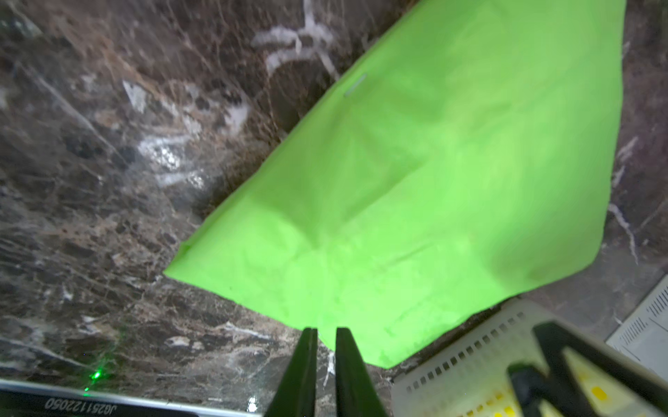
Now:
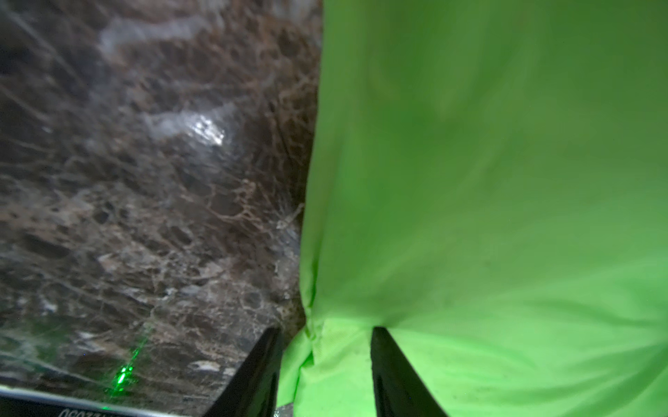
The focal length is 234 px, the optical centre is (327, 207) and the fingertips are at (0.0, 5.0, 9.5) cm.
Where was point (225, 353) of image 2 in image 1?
[194, 327]
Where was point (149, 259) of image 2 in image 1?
[147, 255]
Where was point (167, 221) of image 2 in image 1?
[162, 230]
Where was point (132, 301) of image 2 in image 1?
[130, 287]
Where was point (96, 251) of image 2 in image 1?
[112, 252]
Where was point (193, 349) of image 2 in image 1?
[170, 326]
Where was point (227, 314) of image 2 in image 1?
[196, 293]
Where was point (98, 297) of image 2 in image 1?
[105, 285]
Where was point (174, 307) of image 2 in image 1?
[159, 290]
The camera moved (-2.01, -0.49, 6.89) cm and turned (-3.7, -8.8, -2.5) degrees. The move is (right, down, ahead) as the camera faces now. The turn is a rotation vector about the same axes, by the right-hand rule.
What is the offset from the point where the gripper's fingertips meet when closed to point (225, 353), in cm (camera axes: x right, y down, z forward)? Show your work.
In image 1: (194, 327)
Lens distortion: small
With the camera's turn undone = (194, 327) rotated by (3.7, 8.8, 2.5) degrees = (237, 296)
Shift in y = 296 − 353 = -57 px
Pixels from centre = 296 − 207 = 89 px
Depth = (focal length × move down − pixels from centre × move ahead) / shift = (234 × (-0.49) − 89 × 6.89) / (-57) = (-114.66 − 613.21) / (-57) = -727.87 / (-57) = 12.8 cm
Right of the camera ≈ -5.6 cm
Down from the camera ≈ 7.5 cm
Offset = (right, down, depth) − fingertips = (-5.6, 7.5, 12.8) − (0.0, 5.0, 9.5) = (-5.6, 2.5, 3.3) cm
Is that point where the fingertips would close? no
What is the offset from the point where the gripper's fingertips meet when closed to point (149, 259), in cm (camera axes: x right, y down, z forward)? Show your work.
In image 1: (147, 255)
Lens distortion: small
With the camera's turn undone = (147, 255) rotated by (3.7, 8.8, 2.5) degrees = (199, 229)
Shift in x = 199 − 149 = 50 px
Pixels from centre = 199 − 327 = -128 px
Depth = (focal length × move right − pixels from centre × move ahead) / shift = (234 × (-2.01) − (-128) × 6.89) / 50 = (-470.34 − (-881.92)) / 50 = 411.58 / 50 = 8.2 cm
Right of the camera = (x − centre x) × depth / focal length = (149 − 327) × 8.2 / 234 = -6.2 cm
Down from the camera = (y − centre y) × depth / focal length = (259 − 207) × 8.2 / 234 = 1.8 cm
Offset = (right, down, depth) − fingertips = (-6.2, 1.8, 8.2) − (0.0, 5.0, 9.5) = (-6.2, -3.2, -1.3) cm
Is that point where the fingertips would close? no
